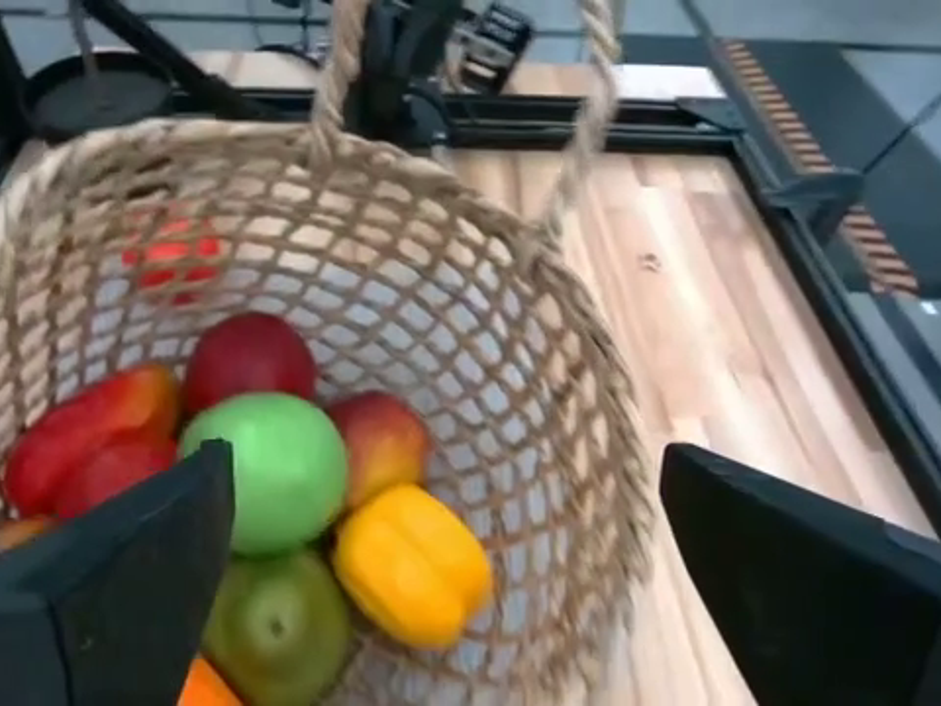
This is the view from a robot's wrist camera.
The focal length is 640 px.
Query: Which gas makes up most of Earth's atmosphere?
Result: Nitrogen makes up most of Earth's atmosphere.
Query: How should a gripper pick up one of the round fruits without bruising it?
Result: Grip it gently around its middle.
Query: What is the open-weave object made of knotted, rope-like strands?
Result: It is a woven basket.
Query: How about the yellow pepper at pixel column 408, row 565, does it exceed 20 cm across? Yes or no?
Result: no
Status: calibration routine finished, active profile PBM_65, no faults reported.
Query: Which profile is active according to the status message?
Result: PBM_65
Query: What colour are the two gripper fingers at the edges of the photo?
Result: The gripper fingers are black.
